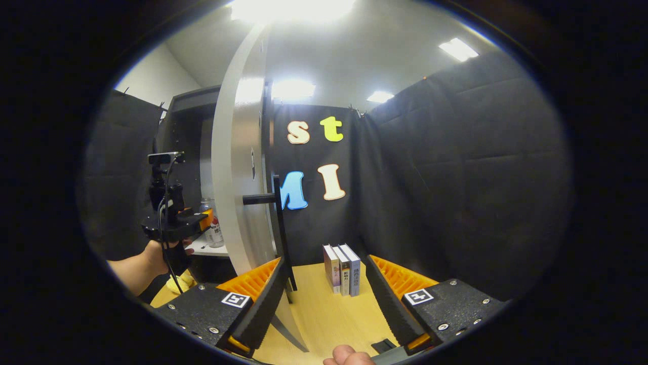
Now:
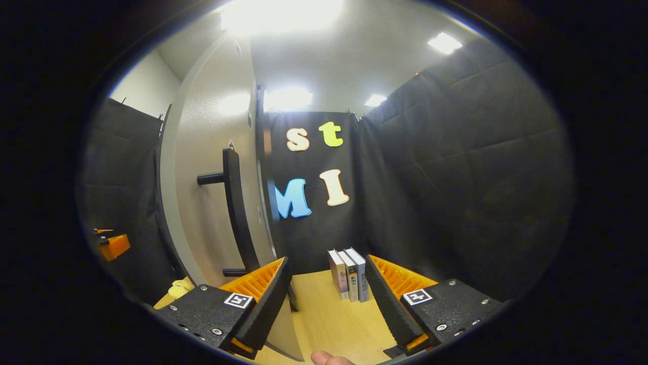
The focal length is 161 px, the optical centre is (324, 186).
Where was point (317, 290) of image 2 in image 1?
[310, 283]
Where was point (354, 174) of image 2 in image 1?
[351, 170]
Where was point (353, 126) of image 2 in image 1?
[354, 123]
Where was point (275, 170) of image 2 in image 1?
[275, 162]
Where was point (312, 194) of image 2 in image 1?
[309, 188]
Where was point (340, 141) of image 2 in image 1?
[340, 136]
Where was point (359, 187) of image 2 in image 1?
[355, 183]
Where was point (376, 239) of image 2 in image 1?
[369, 235]
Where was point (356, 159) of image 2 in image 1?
[355, 156]
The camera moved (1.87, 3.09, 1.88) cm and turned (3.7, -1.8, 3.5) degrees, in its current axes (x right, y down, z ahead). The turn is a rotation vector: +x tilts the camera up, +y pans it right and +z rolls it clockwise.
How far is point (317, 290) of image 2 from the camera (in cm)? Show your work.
In image 1: (310, 283)
Lens distortion: too large to triangulate
Depth by eye ~ 60.5 cm
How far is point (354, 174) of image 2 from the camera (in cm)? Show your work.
In image 1: (351, 170)
Lens distortion: small
Without the rotation = (351, 170) rotated by (-3.7, 1.8, -3.5) degrees = (355, 179)
Parallax in y = 179 - 174 = 5 px, too small to triangulate
Depth by eye ~ 125.0 cm
